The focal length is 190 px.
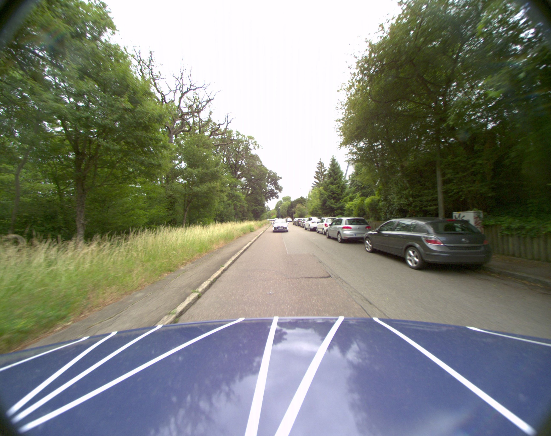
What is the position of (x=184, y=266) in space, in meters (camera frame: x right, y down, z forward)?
(-3.01, 1.51, 6.31)

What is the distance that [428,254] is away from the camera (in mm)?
4828

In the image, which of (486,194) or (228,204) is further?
(228,204)

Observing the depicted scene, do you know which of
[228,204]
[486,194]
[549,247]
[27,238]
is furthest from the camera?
[228,204]

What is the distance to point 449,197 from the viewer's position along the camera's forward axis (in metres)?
8.83

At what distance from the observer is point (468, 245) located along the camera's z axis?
4.66 m

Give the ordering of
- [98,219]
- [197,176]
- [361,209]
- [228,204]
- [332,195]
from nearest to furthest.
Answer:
1. [98,219]
2. [197,176]
3. [361,209]
4. [332,195]
5. [228,204]

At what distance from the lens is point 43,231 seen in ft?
23.9

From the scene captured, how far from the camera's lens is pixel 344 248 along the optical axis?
31.4 feet

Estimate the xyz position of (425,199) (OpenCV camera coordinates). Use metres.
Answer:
(7.36, -1.02, 9.54)

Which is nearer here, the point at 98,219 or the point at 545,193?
the point at 545,193

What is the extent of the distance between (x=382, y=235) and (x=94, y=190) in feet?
35.3

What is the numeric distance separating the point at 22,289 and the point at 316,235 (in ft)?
49.9

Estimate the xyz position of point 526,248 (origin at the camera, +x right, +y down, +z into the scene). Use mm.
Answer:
(7042, 810, 5461)

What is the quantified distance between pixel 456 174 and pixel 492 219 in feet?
7.67

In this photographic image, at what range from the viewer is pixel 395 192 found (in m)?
10.6

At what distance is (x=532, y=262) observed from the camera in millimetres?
5341

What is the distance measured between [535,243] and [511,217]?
1962mm

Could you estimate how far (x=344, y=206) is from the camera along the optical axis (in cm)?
2467

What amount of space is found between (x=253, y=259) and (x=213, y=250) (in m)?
2.44

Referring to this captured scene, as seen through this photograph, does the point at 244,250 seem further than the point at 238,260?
Yes

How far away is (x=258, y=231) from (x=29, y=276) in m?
18.6

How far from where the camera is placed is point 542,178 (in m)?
6.79
